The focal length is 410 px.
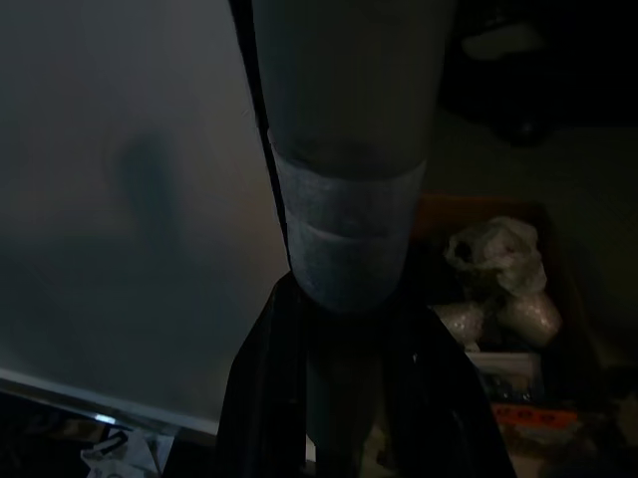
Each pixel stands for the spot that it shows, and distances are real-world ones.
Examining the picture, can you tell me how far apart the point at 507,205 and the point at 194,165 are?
72.5 centimetres

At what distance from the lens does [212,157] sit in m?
0.239

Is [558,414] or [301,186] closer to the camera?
[301,186]

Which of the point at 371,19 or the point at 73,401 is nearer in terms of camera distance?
the point at 371,19

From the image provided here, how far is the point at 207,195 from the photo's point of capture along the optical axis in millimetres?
264

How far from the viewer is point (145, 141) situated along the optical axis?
244 mm

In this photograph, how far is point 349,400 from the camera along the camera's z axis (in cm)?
10.0

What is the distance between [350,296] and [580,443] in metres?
0.720

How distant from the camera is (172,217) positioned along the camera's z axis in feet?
0.950

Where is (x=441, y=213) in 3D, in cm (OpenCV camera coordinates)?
(24.7, -5.7, 85.6)

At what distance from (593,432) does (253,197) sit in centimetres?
70.6

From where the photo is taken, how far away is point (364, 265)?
0.225 ft

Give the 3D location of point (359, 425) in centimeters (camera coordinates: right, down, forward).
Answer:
(1.0, 5.2, 11.2)

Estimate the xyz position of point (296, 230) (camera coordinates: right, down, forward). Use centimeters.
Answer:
(-0.5, -0.2, 7.0)

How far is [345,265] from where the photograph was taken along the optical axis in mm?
68

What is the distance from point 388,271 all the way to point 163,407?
68.2cm

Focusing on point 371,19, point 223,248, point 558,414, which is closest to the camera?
point 371,19

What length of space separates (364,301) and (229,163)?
18.5 centimetres

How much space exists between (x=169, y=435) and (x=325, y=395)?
2.420ft

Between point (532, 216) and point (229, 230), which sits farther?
point (532, 216)

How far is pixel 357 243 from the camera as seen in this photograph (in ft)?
0.213

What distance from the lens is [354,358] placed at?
87 millimetres

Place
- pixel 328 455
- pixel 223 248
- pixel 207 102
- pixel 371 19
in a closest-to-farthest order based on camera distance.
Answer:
pixel 371 19, pixel 328 455, pixel 207 102, pixel 223 248
